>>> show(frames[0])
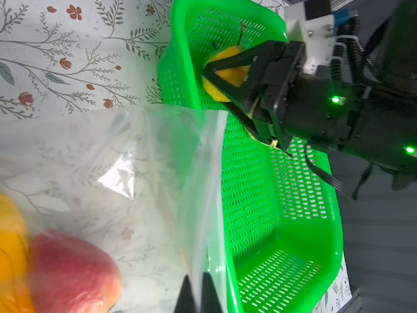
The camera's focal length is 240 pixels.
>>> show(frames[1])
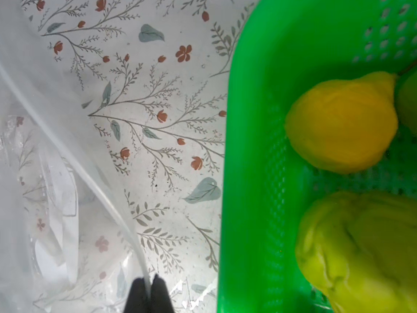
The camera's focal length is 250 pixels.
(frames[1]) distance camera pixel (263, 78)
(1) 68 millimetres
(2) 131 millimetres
2
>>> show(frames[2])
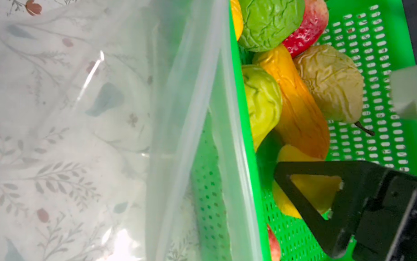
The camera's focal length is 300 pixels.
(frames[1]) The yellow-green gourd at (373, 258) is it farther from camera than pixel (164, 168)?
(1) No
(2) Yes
1
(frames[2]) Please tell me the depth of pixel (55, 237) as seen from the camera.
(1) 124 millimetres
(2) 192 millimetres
2
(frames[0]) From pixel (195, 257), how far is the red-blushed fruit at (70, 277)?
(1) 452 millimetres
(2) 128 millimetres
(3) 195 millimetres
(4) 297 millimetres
2
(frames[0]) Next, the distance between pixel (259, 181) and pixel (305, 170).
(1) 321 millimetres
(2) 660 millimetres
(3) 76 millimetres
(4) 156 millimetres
3
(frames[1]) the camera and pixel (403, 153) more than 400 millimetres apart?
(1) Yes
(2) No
2
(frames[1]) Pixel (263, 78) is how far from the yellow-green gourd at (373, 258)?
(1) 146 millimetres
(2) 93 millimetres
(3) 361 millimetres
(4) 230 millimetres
2
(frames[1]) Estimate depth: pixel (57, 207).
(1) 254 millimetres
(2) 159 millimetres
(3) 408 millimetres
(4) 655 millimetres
1
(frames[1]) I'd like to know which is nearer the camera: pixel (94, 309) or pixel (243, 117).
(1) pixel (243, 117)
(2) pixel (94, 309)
1
